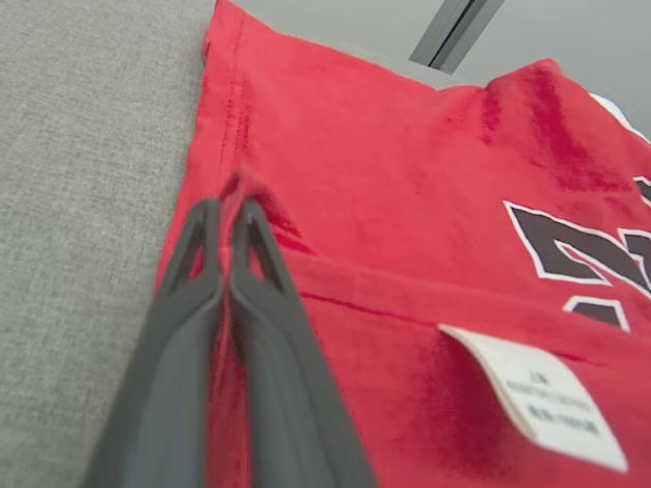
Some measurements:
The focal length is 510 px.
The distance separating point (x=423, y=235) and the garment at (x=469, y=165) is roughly seven centimetres.
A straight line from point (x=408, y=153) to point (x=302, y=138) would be five centimetres long.
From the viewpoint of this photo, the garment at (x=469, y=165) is twenty-five centimetres away.
